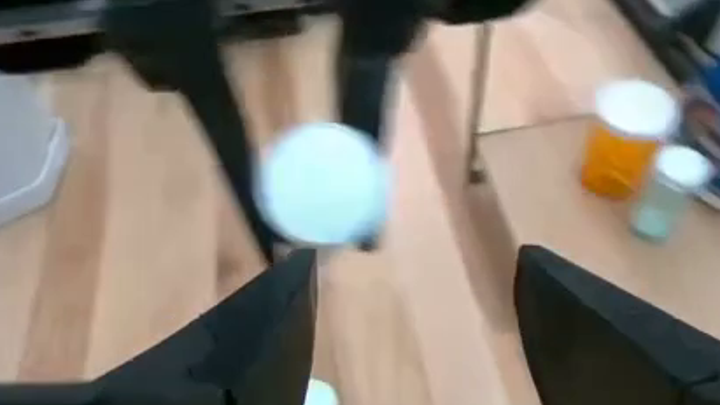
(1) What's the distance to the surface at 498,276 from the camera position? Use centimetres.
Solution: Approx. 39.1 centimetres.
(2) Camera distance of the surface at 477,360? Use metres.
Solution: Approx. 0.359 metres.
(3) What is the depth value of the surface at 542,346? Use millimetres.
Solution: Approx. 92 millimetres.
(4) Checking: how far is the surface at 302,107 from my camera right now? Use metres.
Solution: Approx. 0.509 metres.
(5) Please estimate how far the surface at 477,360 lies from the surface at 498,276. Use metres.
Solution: Approx. 0.062 metres.
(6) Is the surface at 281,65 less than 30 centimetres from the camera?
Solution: No.
